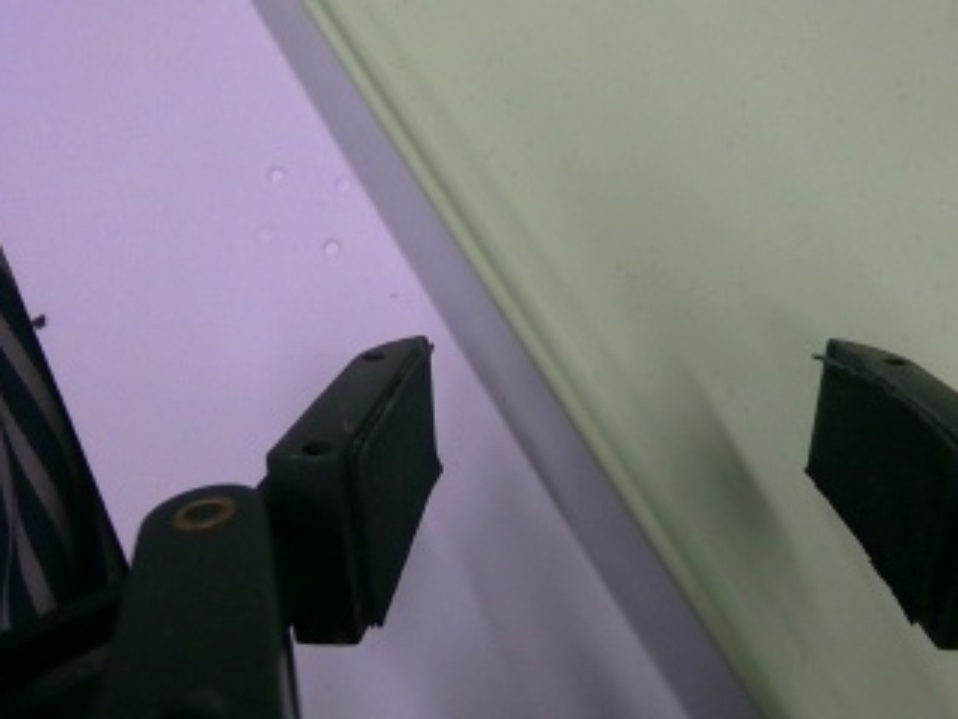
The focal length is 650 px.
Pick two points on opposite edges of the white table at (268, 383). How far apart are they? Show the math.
Physical size ≈ 7.0 cm
Opposite edges: (100, 486), (420, 291)
Apparent size = sqrt((420 - 100)^2 + (486 - 291)^2) = 375 px
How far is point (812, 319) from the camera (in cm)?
13.4
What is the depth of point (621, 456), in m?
0.124
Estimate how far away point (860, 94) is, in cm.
14.9
